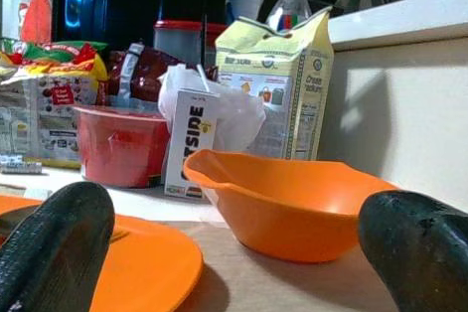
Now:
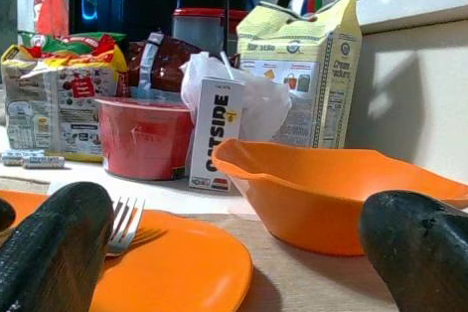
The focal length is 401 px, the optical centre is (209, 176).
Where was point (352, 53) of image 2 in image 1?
[324, 69]
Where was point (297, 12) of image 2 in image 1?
[274, 28]
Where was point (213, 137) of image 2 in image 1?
[188, 147]
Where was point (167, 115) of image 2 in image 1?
[144, 125]
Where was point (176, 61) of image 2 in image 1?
[155, 71]
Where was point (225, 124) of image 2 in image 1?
[199, 135]
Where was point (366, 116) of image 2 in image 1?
[338, 130]
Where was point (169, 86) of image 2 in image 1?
[148, 96]
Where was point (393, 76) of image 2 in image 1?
[364, 92]
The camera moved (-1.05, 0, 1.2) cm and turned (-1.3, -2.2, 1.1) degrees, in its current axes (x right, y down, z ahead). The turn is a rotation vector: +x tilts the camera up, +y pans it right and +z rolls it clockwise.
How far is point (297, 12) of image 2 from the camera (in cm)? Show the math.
Match in image 1: (274, 28)
Lens distortion: small
Corrected for the turn = (274, 28) rotated by (1.3, 2.2, -1.1) degrees = (288, 15)
Disparity in x = 288 - 297 = -9 px, too small to triangulate
Estimated depth ~ 54.3 cm
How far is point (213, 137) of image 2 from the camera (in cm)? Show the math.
Match in image 1: (188, 147)
Lens distortion: small
Corrected for the turn = (188, 147) rotated by (1.3, 2.2, -1.1) degrees = (203, 138)
Disparity in x = 203 - 213 = -10 px
Pixels from centre = 203 - 209 = -6 px
Depth = (focal length * move right - pixels from centre * move ahead) / disparity = (401 * (-1.05) - (-6) * 1.2) / (-10) = (-421.05 - (-7.2)) / (-10) = -413.85 / (-10) = 41.4 cm
